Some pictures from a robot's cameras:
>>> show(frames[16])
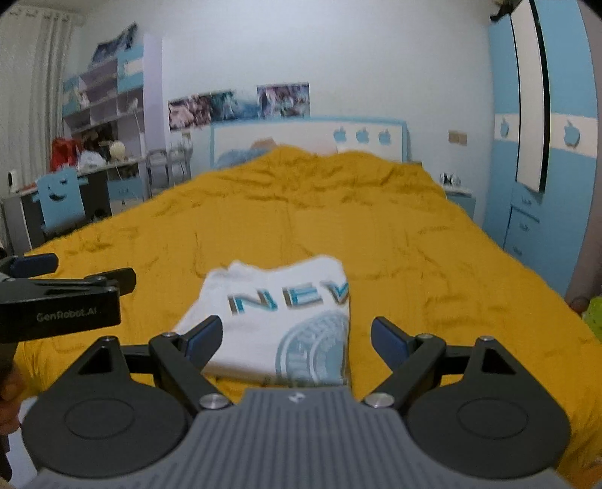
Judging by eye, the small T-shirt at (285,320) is 0.35 m from the camera.
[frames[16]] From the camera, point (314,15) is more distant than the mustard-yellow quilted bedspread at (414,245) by 0.96 m.
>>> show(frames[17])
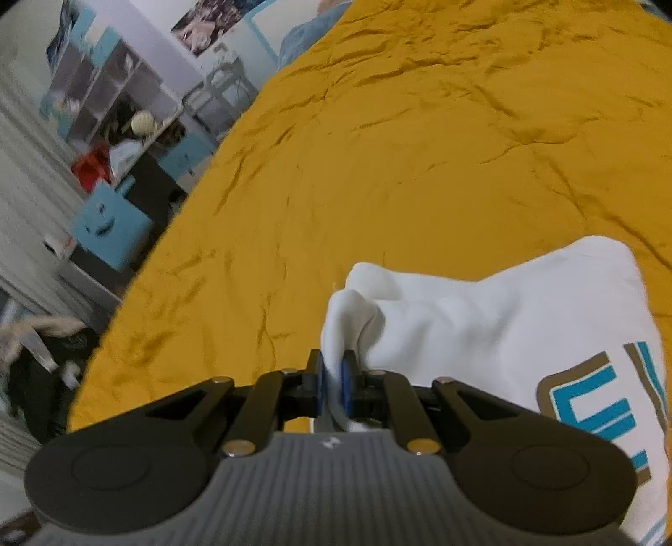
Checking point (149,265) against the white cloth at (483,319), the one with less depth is the white cloth at (483,319).
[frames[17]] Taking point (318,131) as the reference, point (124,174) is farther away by 1.00 m.
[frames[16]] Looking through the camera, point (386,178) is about 1.49 m away.
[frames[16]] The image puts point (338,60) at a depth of 1.79 m.
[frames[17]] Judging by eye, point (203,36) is 1.31 m from the camera.
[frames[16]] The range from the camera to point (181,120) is 2.15 m.
